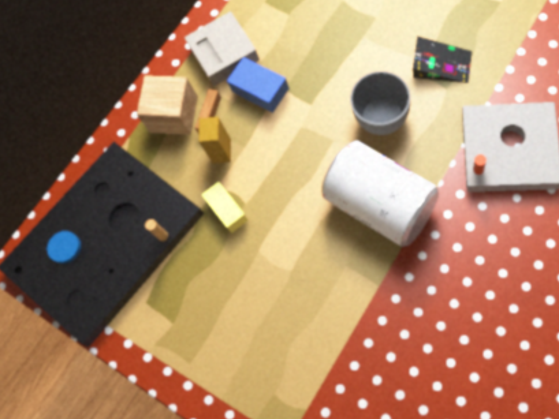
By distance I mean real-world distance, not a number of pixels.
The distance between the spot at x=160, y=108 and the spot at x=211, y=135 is 7.9 cm.
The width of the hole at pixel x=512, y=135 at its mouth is 2.8 cm.
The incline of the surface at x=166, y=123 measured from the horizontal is 90 degrees.
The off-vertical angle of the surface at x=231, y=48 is 90 degrees.
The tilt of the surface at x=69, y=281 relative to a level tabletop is 0 degrees.
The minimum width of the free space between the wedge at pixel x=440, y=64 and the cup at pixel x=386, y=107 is 3.1 cm.
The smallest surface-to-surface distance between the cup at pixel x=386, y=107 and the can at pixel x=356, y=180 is 2.2 cm.
